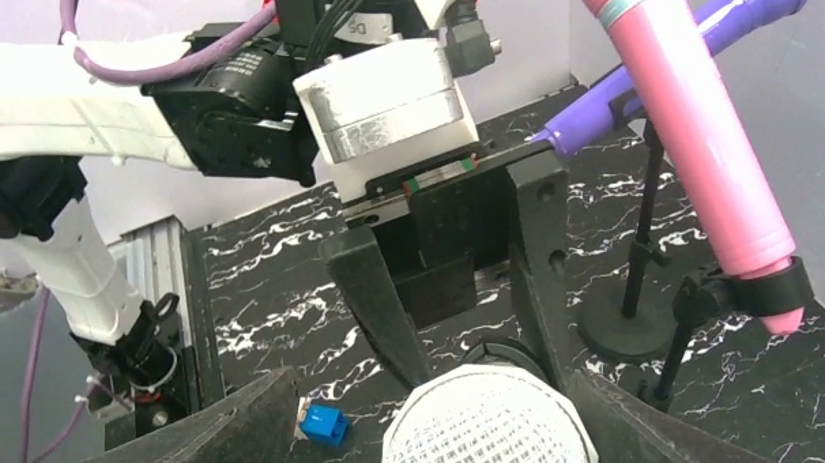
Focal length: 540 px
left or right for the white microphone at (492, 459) right
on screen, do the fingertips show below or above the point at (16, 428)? above
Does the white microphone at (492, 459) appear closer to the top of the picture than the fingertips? no
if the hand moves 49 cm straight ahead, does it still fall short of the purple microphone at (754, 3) no
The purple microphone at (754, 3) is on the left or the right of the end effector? right
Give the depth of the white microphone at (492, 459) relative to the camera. 10.6 cm
